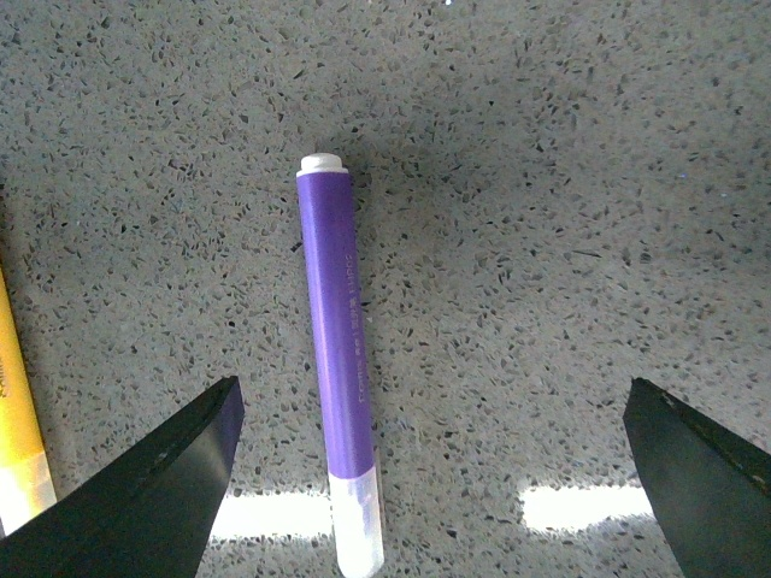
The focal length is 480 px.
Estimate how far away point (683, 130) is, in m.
0.14
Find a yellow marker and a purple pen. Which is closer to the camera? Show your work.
Yellow marker: pixel (28, 494), depth ≈ 16.2 cm
Purple pen: pixel (322, 180), depth ≈ 13.7 cm
Comparison: 13.7 < 16.2
Closer to the camera: purple pen
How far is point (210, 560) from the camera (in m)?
0.17
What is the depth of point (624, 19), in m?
0.14
